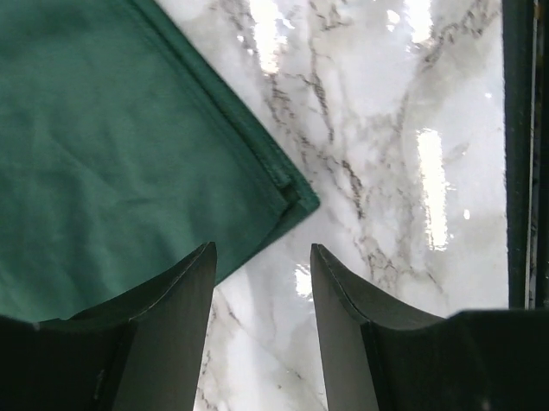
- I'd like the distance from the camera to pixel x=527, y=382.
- 29 millimeters
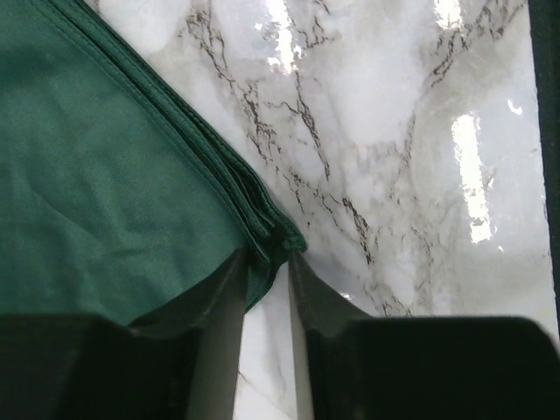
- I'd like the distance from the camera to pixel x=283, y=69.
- 135 millimeters
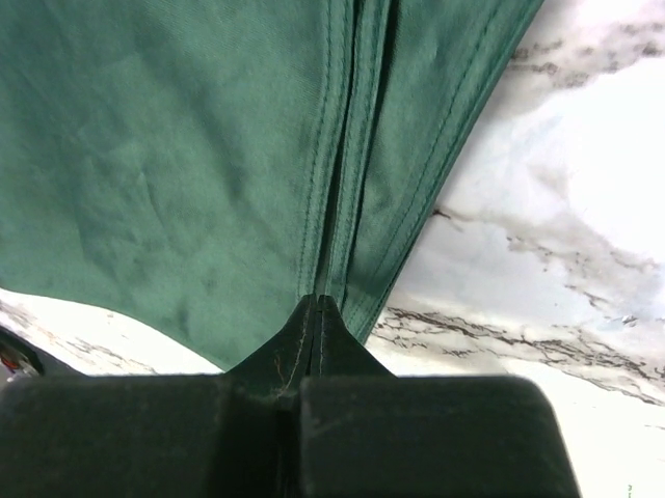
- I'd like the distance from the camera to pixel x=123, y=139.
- 164 millimeters
